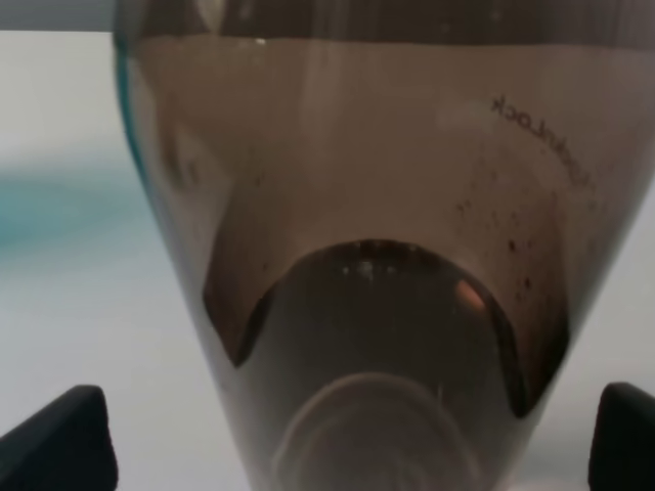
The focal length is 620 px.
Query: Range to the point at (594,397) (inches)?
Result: Approximately 8.9 in
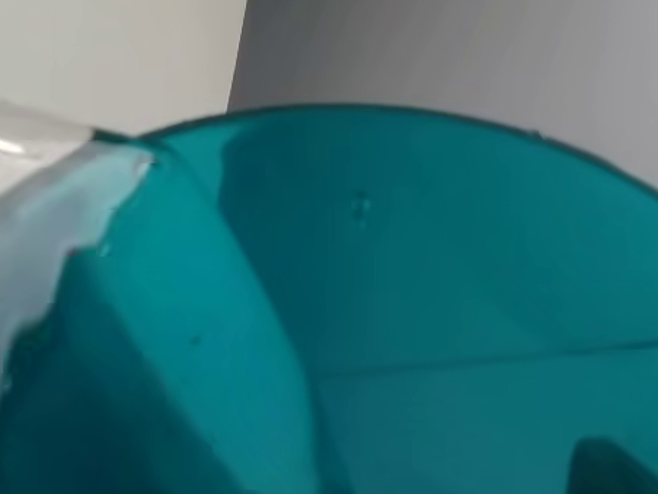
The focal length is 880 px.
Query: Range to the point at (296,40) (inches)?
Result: Approximately 22.3 in
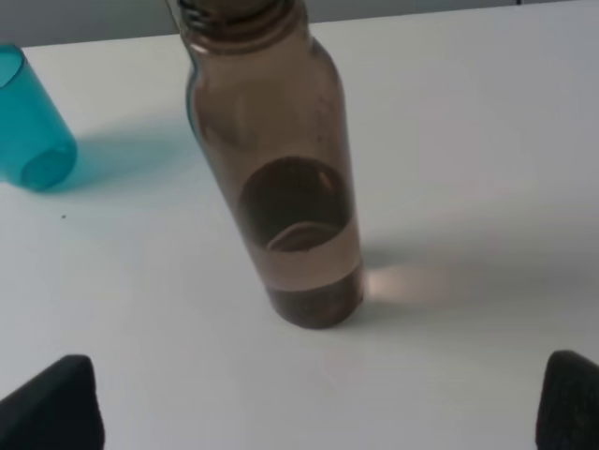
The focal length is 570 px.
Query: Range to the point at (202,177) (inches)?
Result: Approximately 17.0 in
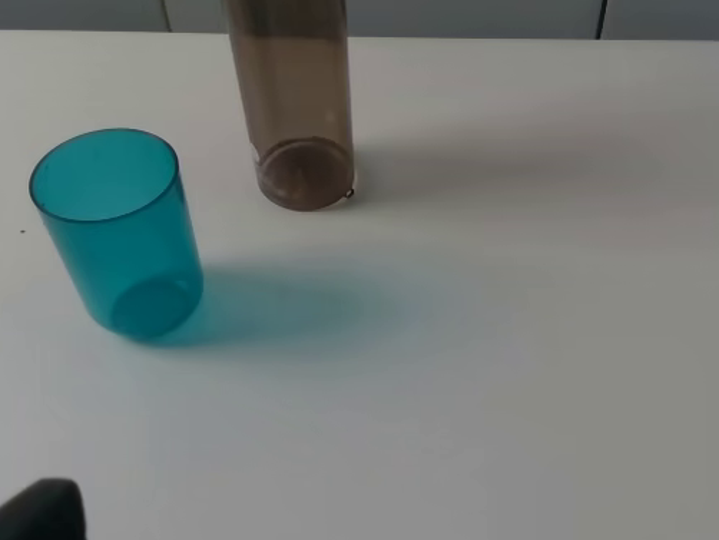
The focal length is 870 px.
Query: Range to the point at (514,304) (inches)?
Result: Approximately 18.8 in
